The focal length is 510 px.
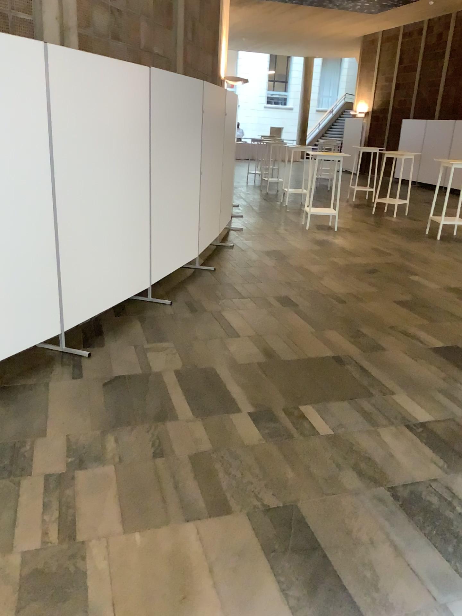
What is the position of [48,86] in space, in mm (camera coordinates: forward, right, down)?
(3002, -1076, -1285)

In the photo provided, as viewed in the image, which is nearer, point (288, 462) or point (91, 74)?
point (288, 462)

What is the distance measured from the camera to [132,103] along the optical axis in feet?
12.8

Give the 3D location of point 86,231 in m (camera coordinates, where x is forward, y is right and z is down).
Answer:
(3.56, -1.01, -0.52)

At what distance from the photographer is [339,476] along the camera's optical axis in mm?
2430

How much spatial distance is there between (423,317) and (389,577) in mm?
3062

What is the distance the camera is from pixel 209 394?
311 centimetres

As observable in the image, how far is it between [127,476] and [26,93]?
2148mm

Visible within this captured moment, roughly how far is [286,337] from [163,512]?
210cm

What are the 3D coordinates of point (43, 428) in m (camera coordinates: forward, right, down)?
(2.69, -0.99, 0.64)

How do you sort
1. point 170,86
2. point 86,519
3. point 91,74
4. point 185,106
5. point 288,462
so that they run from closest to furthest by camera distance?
1. point 86,519
2. point 288,462
3. point 91,74
4. point 170,86
5. point 185,106

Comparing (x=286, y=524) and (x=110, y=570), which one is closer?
(x=110, y=570)

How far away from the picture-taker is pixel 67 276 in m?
3.45

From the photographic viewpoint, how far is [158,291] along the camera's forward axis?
16.0 feet

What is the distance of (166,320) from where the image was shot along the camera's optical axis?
4.23 meters

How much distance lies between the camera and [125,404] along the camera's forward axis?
296 centimetres

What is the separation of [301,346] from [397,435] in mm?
1219

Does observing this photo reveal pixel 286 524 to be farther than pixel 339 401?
No

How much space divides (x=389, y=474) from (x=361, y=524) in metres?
0.41

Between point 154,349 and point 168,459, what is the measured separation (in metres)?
1.31

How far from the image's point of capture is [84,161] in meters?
3.42

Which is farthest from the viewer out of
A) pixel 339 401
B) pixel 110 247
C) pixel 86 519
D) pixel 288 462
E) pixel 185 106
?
pixel 185 106

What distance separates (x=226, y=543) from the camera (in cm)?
200
